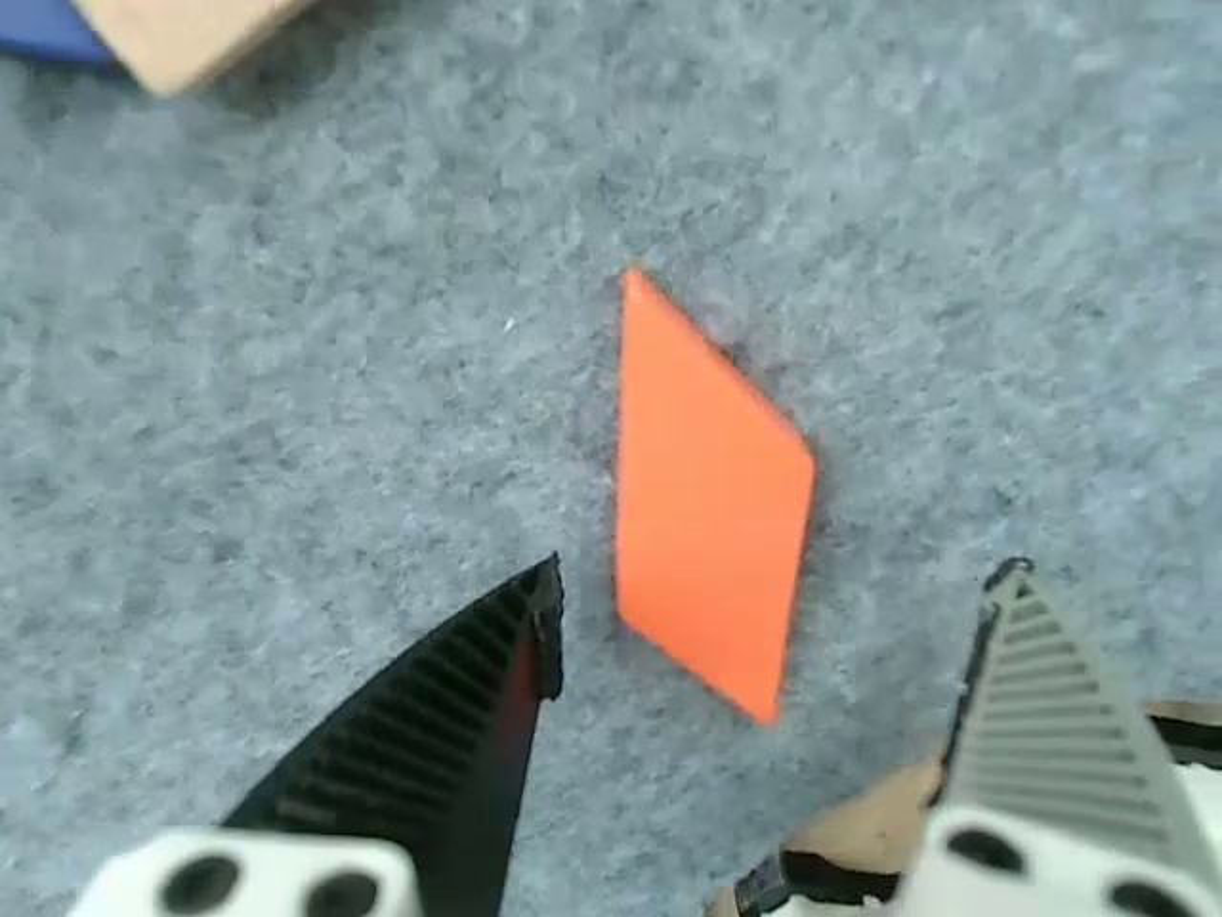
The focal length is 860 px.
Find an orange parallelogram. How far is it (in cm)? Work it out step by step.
Location: (715, 469)
Edges: (617, 493), (810, 498)
Span in the image = √((810 − 617)² + (498 − 493)²) = 193 px
Physical span ≈ 2.5 cm
Depth = focal length × physical span ÷ span in the image = 860 × 2.5 ÷ 193 = 11.1 cm
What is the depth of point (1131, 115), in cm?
10.1
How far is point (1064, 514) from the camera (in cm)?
12.7
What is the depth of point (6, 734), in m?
0.136
